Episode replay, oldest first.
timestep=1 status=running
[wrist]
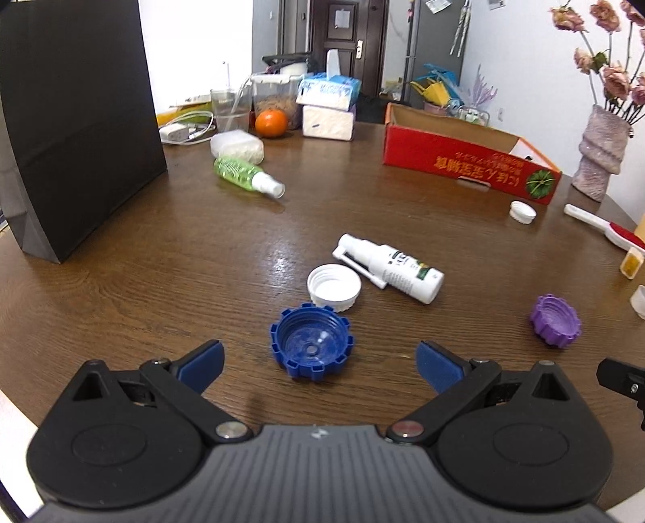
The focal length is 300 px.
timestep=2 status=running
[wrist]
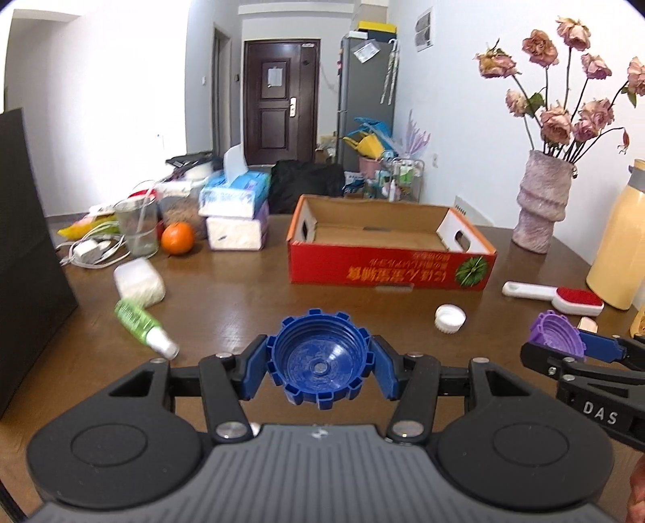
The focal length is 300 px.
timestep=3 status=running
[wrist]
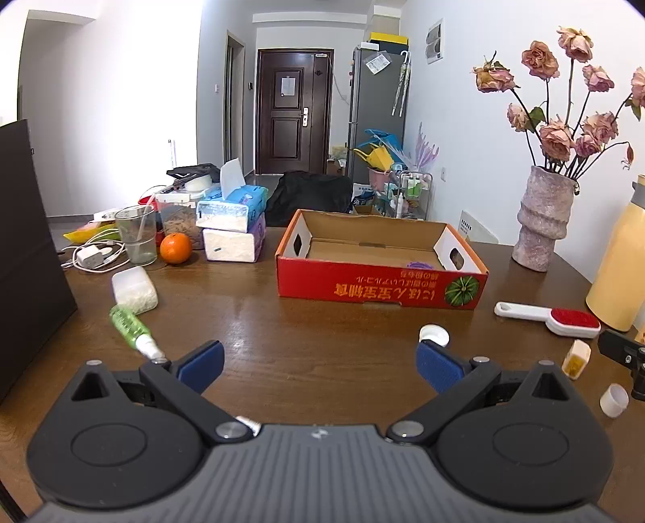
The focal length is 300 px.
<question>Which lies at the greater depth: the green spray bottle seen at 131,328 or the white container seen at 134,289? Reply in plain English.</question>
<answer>The white container lies farther out.</answer>
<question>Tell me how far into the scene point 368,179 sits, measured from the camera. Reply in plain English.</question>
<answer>Maybe 2.952 m.</answer>
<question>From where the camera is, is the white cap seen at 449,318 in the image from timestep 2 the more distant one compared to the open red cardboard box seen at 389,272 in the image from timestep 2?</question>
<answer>No</answer>
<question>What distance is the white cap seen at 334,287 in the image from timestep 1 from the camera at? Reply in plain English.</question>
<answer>It's about 0.234 m away.</answer>
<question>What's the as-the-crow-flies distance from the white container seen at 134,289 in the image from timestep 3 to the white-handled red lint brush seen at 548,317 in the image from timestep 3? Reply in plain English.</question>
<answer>~0.665 m</answer>
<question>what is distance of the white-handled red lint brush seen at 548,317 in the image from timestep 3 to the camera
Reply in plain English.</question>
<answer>It's roughly 0.399 m from the lens.</answer>
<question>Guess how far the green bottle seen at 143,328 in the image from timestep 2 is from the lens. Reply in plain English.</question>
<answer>0.311 m from the camera.</answer>
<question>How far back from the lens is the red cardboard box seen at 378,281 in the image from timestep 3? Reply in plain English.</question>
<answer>Looks like 0.434 m.</answer>
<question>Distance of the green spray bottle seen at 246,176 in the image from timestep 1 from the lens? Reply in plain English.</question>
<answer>Around 0.358 m.</answer>
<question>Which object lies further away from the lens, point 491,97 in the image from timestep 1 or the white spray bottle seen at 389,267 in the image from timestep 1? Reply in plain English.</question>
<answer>Point 491,97 in the image from timestep 1 is the farther one.</answer>
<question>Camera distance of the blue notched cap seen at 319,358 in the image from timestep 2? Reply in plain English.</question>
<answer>0.147 m from the camera.</answer>
